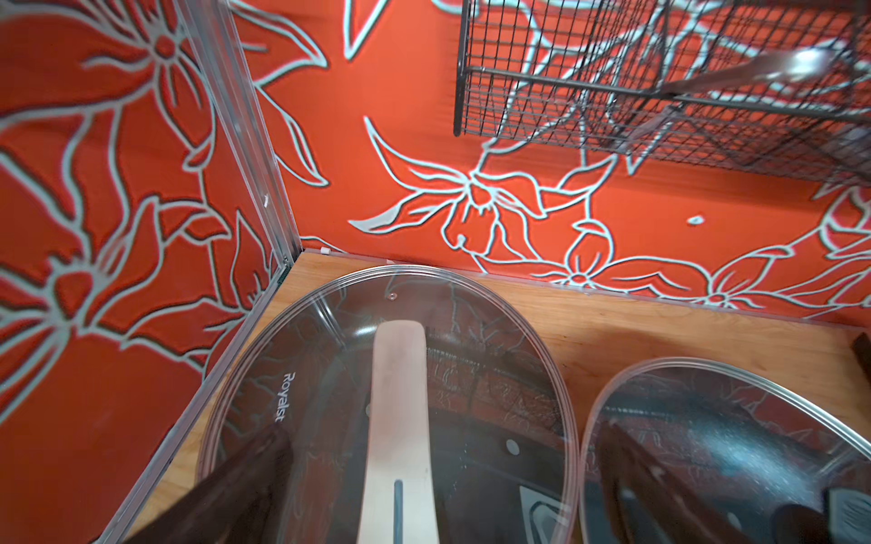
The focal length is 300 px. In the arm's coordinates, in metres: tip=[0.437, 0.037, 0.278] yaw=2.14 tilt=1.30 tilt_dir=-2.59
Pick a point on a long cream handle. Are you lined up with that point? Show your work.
Long cream handle: pixel (397, 518)
Going straight down, the gripper lands at: (427, 518)
Error right in the picture ≈ -0.017 m
Error up in the picture ≈ 0.001 m
Picture right, in the arm's axes = (cos(yaw), sin(yaw)) = (cos(2.14), sin(2.14)) = (-0.539, 0.842)
Picture up, in the arm's axes = (-sin(yaw), cos(yaw)) = (-0.842, -0.539)
Move = error right × picture right + error up × picture up = -0.017 × (-0.539, 0.842) + 0.001 × (-0.842, -0.539) = (0.008, -0.015) m
Target = tip + move = (0.437, 0.037) + (0.008, -0.015) = (0.445, 0.022) m
Distance to move = √(0.008² + (-0.015)²) = 0.017 m
Lined up (within 0.02 m)? 0.017 < 0.02, so yes
